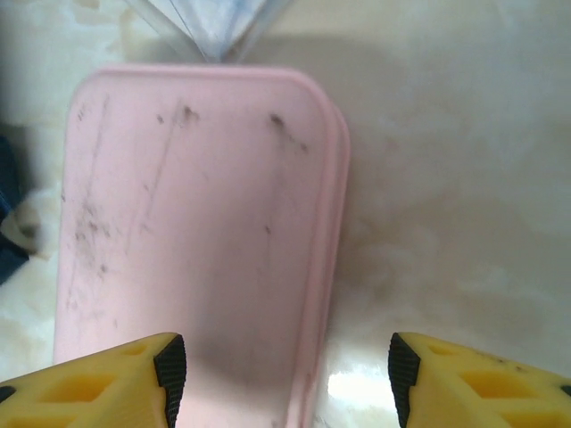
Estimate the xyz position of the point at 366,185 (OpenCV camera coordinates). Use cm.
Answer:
(2.6, -1.0, 11.1)

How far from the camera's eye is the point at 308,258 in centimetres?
9.1

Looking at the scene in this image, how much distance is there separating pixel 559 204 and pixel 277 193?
0.08 metres

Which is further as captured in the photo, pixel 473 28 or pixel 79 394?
pixel 473 28

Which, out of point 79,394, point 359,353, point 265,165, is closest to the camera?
point 79,394

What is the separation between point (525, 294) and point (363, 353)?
5.1 centimetres

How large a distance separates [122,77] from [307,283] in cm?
8.2

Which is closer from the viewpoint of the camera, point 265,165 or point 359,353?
point 265,165

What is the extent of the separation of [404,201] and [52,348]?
168 millimetres

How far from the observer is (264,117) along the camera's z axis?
0.297 ft

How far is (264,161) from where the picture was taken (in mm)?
91

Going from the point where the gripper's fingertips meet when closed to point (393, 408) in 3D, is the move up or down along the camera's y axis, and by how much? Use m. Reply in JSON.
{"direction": "down", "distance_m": 0.027}

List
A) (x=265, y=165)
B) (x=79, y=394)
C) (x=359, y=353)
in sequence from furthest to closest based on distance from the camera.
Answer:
1. (x=359, y=353)
2. (x=265, y=165)
3. (x=79, y=394)

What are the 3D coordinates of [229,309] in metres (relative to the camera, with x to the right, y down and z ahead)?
(-0.016, 0.026, 0.098)

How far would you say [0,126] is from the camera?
162 millimetres

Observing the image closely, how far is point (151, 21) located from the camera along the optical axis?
0.13 m

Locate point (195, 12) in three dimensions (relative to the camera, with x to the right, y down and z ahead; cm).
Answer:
(-3.3, -7.4, 12.6)

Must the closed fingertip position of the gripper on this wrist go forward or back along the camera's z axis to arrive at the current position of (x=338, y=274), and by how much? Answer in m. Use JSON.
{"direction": "forward", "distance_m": 0.023}

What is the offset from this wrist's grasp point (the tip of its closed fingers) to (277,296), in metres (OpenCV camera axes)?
(-0.003, -0.014, 0.000)

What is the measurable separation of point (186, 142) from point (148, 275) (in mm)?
41

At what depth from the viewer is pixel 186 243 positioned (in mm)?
100

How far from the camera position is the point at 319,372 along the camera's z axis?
12.0 cm

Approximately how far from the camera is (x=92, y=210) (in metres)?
0.11

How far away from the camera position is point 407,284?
0.11 meters

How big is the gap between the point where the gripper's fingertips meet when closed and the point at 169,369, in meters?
0.03

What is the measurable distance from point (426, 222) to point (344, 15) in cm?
7.0

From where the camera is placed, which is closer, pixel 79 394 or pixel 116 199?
pixel 79 394
